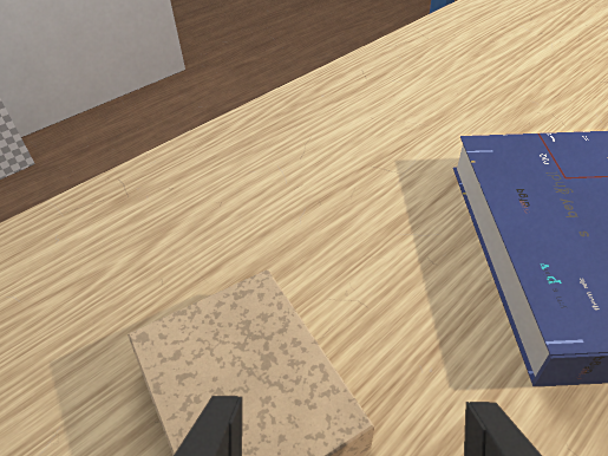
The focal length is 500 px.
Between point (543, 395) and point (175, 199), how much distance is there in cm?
21.6

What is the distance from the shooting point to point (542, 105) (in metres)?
0.354

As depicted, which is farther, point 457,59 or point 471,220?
point 457,59

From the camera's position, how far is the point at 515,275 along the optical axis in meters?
0.227

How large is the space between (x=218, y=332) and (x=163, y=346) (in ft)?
0.073

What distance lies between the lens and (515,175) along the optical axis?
0.868 ft

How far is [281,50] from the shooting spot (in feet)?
6.543

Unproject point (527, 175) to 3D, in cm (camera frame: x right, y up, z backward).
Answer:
(12.1, 2.8, -26.4)

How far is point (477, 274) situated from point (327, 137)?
0.457 ft

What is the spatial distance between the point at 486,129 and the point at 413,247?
12.5cm

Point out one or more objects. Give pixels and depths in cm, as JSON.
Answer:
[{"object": "book", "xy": [588, 252], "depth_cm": 22.6}, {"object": "box", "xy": [263, 369], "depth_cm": 19.6}]

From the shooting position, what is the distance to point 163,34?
1.760 metres

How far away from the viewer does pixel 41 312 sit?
246 mm

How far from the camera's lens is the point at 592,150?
10.90 inches

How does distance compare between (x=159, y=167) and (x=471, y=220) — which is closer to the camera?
(x=471, y=220)

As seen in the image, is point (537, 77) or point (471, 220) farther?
point (537, 77)

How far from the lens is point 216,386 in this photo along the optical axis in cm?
19.2

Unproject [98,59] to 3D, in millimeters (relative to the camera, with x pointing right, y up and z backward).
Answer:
(-679, 558, -1653)
